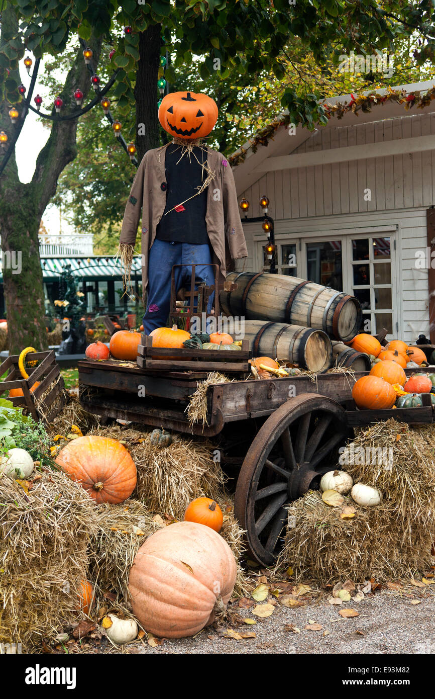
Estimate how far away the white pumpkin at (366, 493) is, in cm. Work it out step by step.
Opposite edges: (350, 495), (382, 495)
Actual size ≈ 18.0 cm
Size in pixels = 382 - 350 = 32 px
Focal length ≈ 610 px
Depth = focal length * actual size / size in pixels = 610 * 18.0 / 32 = 343.1 cm
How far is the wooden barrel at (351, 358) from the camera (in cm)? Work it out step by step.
Opposite edges: (332, 353), (370, 361)
Actual size ≈ 28.6 cm
Size in pixels = sqrt((370 - 332)^2 + (361 - 353)^2) = 39 px
Depth = focal length * actual size / size in pixels = 610 * 28.6 / 39 = 447.3 cm
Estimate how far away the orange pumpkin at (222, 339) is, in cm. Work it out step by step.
Opposite edges: (209, 338), (233, 338)
Actual size ≈ 14.9 cm
Size in pixels = 233 - 209 = 24 px
Depth = focal length * actual size / size in pixels = 610 * 14.9 / 24 = 378.7 cm
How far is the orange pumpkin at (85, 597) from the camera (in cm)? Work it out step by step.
Opposite edges: (87, 580), (84, 613)
Actual size ≈ 14.9 cm
Size in pixels = sqrt((87 - 84)^2 + (613 - 580)^2) = 33 px
Depth = focal length * actual size / size in pixels = 610 * 14.9 / 33 = 275.4 cm
